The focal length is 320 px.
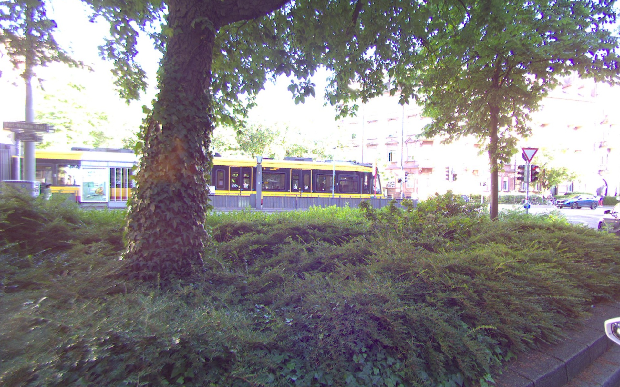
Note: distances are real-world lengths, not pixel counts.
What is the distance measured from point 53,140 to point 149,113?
38805mm

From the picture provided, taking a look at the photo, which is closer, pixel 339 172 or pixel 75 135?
pixel 339 172

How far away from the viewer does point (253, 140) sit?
37.5 m

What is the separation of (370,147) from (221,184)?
110 ft

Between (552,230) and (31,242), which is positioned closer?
(31,242)

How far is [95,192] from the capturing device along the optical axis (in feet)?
57.5

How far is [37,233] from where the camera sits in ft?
15.7

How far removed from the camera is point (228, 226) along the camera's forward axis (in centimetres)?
584

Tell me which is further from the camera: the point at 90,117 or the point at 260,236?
the point at 90,117

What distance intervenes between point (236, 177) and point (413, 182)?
30727 mm

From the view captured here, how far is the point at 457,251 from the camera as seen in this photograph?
15.7 ft

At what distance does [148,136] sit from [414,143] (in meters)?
45.3

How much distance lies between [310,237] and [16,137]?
9.61 metres

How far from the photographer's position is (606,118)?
163 feet

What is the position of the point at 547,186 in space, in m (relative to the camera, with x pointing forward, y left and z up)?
(49.60, -36.72, 1.36)

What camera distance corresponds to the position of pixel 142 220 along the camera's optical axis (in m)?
3.24

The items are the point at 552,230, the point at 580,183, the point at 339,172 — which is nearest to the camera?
the point at 552,230

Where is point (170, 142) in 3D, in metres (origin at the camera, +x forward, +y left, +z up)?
(3.25, 1.45, 0.52)

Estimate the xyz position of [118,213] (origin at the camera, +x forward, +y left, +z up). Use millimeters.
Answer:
(3296, 2012, -173)

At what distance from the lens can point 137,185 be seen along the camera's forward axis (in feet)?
10.6

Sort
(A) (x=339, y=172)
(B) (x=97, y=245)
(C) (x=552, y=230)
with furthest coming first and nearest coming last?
(A) (x=339, y=172) > (C) (x=552, y=230) > (B) (x=97, y=245)

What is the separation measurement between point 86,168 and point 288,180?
11639 millimetres

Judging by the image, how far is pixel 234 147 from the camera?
123ft
